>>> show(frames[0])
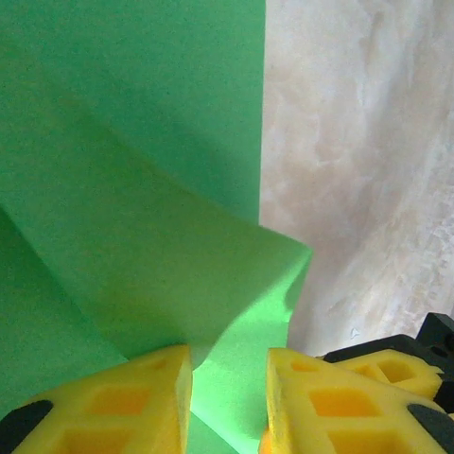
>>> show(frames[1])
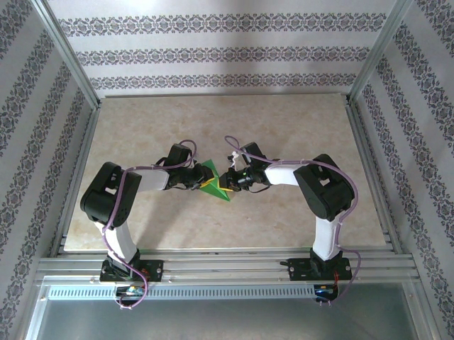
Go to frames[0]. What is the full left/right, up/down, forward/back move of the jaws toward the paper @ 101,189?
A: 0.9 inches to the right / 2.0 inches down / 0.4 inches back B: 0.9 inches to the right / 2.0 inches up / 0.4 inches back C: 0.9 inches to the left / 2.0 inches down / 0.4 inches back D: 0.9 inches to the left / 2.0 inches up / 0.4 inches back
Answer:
D
